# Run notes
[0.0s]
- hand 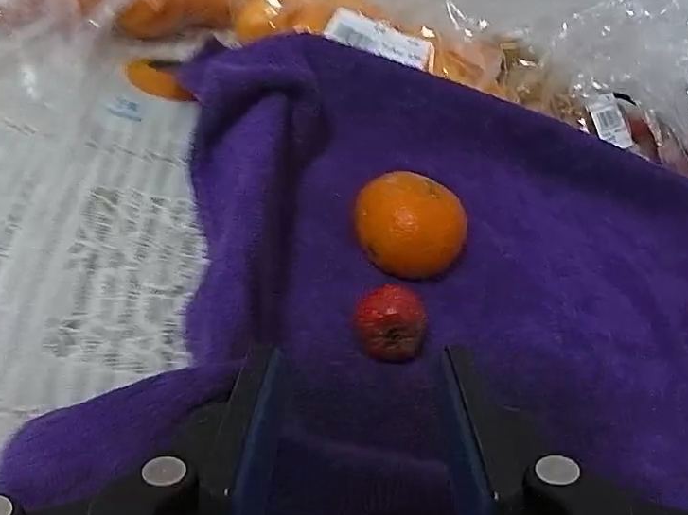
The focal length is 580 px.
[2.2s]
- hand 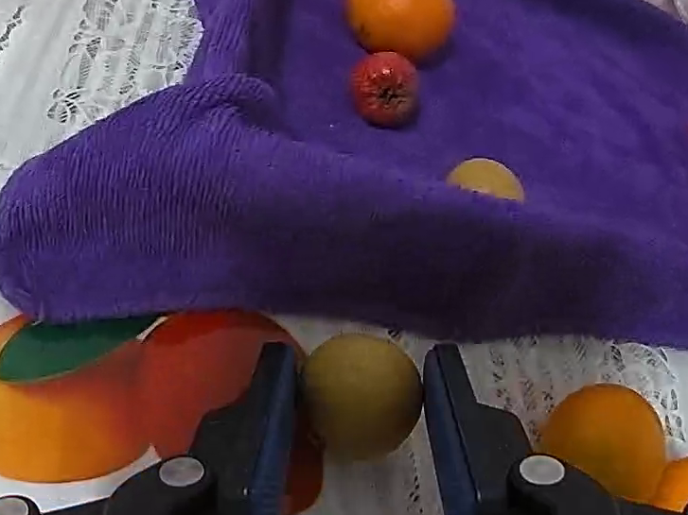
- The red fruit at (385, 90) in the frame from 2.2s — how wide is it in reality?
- 2.1 centimeters
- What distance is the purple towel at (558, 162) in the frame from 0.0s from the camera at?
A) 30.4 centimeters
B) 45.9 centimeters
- A) 30.4 centimeters
